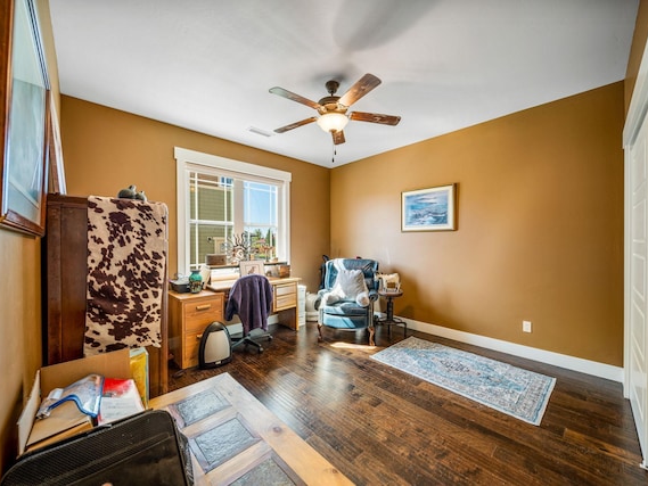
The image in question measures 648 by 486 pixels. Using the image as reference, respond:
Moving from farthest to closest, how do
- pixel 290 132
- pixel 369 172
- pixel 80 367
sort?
pixel 369 172 → pixel 290 132 → pixel 80 367

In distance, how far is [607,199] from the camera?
241 centimetres

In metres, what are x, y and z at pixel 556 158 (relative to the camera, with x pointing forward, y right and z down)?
(2.69, 2.31, -0.83)

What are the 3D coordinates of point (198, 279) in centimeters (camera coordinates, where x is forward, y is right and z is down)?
(305, -135, 40)

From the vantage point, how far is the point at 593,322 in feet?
8.19

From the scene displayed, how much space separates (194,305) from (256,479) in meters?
2.04

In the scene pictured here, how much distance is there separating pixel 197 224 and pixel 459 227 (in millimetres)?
3302

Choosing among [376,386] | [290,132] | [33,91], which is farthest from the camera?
[290,132]

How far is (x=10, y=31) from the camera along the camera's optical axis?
0.72 m

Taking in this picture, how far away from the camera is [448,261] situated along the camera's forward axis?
138 inches

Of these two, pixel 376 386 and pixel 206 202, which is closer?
pixel 376 386

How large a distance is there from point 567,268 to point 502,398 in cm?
146

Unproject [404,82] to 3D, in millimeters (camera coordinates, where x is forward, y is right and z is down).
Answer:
(2374, 699, -1381)

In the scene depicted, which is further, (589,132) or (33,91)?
(589,132)

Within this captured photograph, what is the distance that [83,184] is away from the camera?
2763mm

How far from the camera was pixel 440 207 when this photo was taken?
3557 mm

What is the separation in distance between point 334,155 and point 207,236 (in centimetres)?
222

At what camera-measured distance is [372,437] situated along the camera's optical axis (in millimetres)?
1796

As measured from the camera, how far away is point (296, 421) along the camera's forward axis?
1975mm

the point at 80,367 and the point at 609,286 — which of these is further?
the point at 609,286

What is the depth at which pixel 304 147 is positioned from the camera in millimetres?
4020

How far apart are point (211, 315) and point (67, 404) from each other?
1.83 m

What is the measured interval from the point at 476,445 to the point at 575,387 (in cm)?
133
